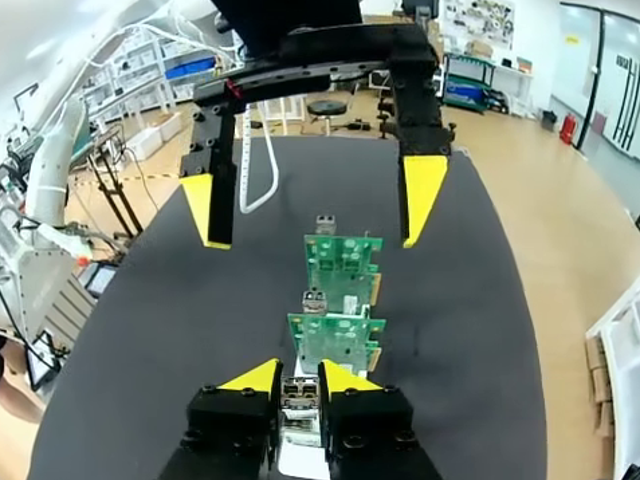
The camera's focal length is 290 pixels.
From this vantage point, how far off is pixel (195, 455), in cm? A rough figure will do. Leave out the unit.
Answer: 6
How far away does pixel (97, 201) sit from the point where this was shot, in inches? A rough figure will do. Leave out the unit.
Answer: 85
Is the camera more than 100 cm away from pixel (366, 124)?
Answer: yep
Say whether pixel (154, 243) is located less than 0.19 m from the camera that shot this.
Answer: nope
